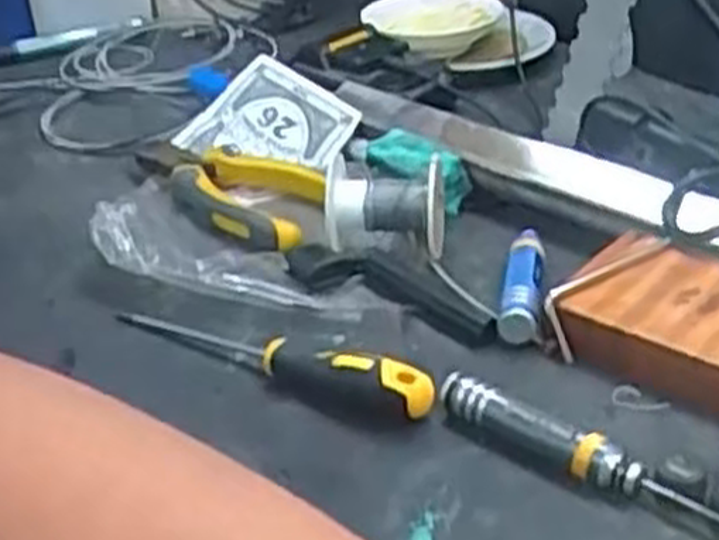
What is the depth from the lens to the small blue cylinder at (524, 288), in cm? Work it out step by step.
Opposite edges: (525, 229), (517, 347)
True size across the line of sight ≈ 5.7 cm
Apparent size = √((525 - 517)² + (347 - 229)²) = 118 px
Focal length ≈ 1110 px
Distance = focal length × true size / apparent size = 1110 × 5.7 / 118 = 53.6 cm
